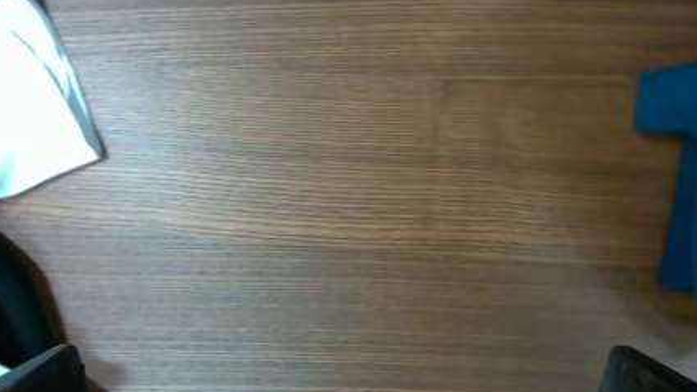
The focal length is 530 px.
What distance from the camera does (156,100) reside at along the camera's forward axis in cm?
31.3

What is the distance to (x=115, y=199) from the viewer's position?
316mm

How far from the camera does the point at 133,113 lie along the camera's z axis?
0.313 meters

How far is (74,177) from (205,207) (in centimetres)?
8.1

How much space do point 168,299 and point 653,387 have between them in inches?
11.19

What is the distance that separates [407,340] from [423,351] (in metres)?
0.012

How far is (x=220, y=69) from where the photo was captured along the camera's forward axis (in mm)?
311

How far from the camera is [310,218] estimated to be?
1.026ft

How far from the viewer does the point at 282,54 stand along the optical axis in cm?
30.9

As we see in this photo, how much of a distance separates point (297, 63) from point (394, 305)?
0.501 feet

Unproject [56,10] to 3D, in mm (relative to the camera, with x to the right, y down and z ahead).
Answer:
(-174, -110, 312)

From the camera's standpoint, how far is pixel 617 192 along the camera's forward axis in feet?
1.007

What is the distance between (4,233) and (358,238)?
0.213 meters

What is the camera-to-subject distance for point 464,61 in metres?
0.306

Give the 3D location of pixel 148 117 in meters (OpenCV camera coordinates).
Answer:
(-0.118, -0.047, 0.313)

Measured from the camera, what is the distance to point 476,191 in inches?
12.17

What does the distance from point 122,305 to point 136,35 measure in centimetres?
16.1

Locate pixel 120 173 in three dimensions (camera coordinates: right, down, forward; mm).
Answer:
(-135, -14, 315)
